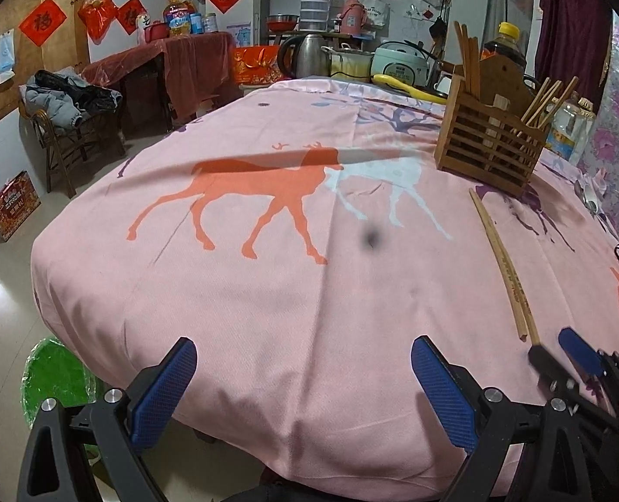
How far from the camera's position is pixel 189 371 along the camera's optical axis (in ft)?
0.323

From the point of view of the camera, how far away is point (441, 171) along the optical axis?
0.317 metres

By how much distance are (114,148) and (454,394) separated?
2.319 m

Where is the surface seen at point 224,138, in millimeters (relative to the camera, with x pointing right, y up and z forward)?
(-118, 160, 340)

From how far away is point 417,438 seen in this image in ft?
0.348

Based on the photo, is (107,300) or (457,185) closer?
(107,300)

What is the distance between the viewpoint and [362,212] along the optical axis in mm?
237

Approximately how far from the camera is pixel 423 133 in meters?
0.414

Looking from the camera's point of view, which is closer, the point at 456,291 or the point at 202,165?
the point at 456,291

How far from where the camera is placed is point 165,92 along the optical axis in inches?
50.51

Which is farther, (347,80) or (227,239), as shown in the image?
(347,80)

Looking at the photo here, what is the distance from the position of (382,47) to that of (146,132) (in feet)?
6.424

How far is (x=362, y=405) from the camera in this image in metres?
0.120

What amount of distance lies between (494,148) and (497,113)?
0.050m

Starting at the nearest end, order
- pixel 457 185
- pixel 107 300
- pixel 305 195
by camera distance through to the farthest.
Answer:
pixel 107 300
pixel 305 195
pixel 457 185

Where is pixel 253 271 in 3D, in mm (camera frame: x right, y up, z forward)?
(-38, -14, 180)

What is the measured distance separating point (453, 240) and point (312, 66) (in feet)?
3.189

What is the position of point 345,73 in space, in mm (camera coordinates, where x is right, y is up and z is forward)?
(139, 670, 842)

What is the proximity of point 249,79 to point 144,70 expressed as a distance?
829 mm

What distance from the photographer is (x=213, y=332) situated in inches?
5.66

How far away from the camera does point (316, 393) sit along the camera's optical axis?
124 millimetres

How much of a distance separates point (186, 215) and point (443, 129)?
34.8 centimetres

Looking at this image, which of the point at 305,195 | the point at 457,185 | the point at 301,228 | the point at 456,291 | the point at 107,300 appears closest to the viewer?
the point at 107,300
